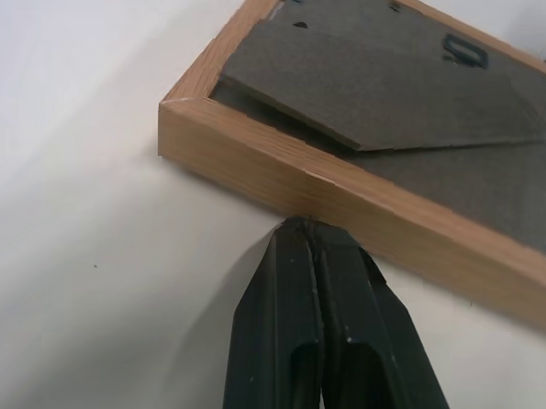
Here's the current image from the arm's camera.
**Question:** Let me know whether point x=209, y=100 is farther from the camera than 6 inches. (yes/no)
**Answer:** No.

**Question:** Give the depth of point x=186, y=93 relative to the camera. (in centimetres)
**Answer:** 8.8

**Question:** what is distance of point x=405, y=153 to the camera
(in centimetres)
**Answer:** 10.1

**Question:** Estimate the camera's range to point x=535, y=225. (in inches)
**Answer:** 4.2

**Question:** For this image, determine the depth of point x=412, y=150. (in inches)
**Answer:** 4.0

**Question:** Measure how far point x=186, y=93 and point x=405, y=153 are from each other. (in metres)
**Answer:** 0.061

